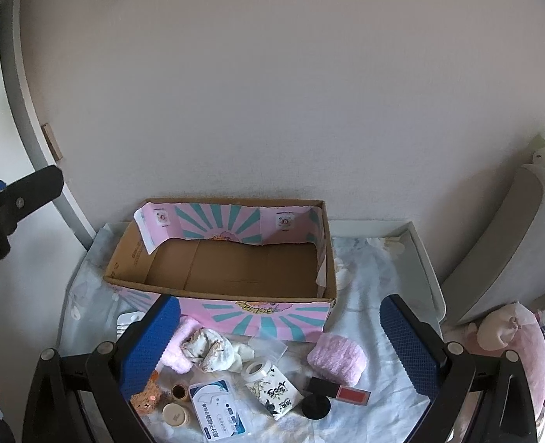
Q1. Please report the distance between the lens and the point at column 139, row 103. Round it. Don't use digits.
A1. Twenty-seven centimetres

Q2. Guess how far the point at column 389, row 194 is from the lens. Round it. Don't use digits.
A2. Thirty-seven centimetres

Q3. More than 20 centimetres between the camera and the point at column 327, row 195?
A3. Yes

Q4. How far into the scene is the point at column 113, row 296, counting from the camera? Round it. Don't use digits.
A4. Thirty-five centimetres

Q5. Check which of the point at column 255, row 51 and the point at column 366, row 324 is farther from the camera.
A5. The point at column 366, row 324

